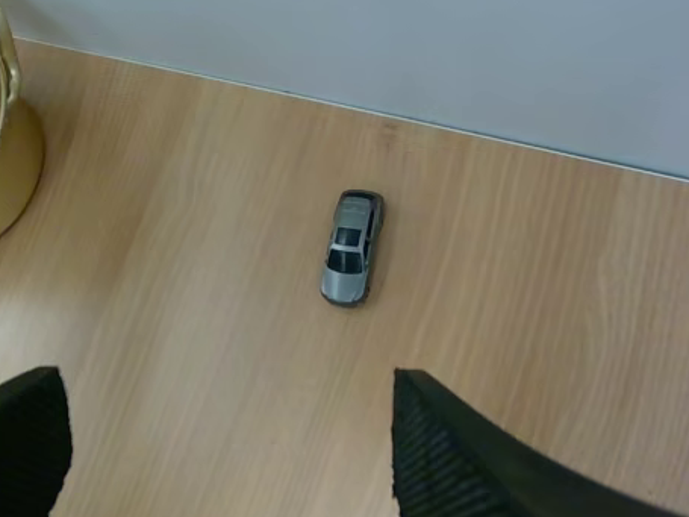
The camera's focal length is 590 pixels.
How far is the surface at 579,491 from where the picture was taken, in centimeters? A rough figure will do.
About 7 cm.
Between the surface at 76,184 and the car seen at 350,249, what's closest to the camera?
The car seen at 350,249.
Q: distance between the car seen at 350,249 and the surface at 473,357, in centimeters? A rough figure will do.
About 9 cm.
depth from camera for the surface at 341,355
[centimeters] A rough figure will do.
About 33 cm.
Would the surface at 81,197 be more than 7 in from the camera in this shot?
Yes.
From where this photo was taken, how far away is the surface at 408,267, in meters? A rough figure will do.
About 0.34 m.
